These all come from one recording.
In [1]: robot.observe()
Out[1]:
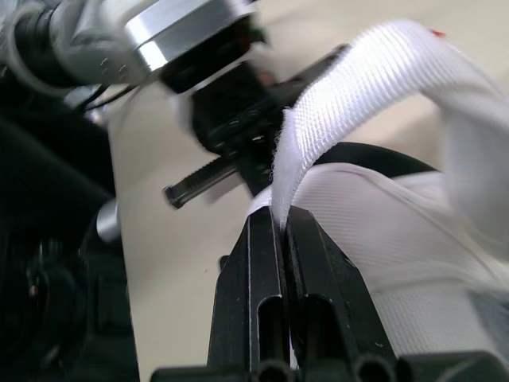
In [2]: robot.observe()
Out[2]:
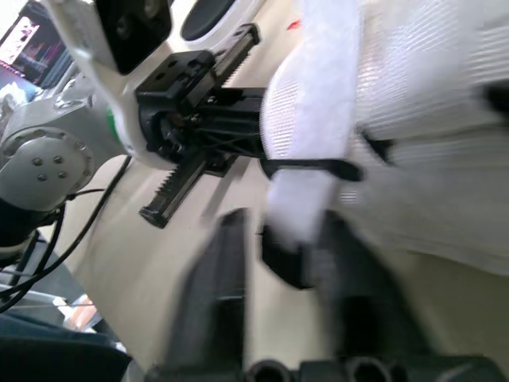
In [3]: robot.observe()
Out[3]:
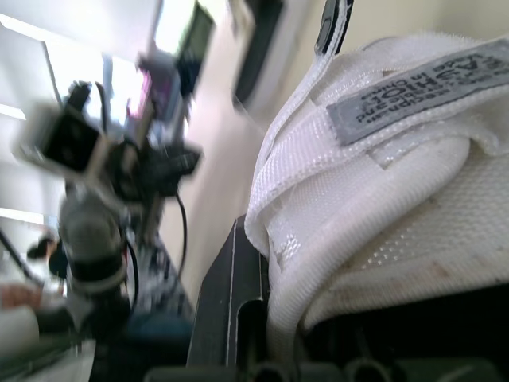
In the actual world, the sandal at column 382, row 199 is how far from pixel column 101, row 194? About 24.5 cm
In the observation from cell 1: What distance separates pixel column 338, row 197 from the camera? About 11.4 cm
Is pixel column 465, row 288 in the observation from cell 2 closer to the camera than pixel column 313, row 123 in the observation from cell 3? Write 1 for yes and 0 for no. 0
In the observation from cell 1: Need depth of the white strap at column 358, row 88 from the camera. About 6.3 cm
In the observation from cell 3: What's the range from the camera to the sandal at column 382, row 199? About 5.1 cm
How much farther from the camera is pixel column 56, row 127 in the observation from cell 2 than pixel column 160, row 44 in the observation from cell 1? 7.4 cm
